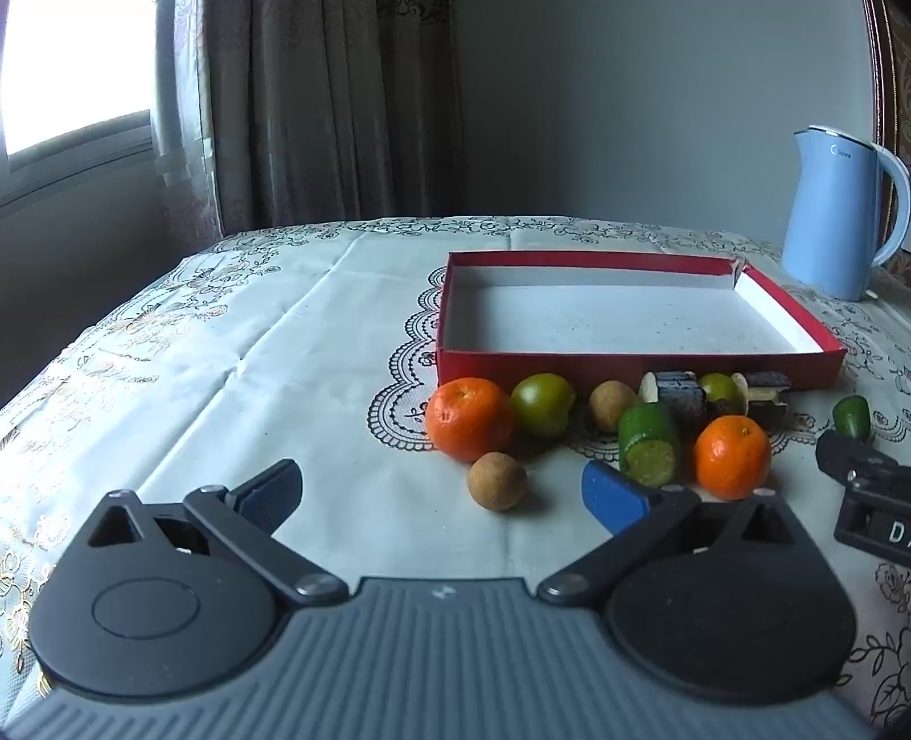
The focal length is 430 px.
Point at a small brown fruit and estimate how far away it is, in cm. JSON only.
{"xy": [498, 481], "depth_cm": 17.6}
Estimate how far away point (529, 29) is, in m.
0.941
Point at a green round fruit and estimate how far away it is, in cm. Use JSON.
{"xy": [545, 397], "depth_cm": 21.0}
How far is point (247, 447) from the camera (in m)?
0.222
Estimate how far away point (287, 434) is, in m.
0.231
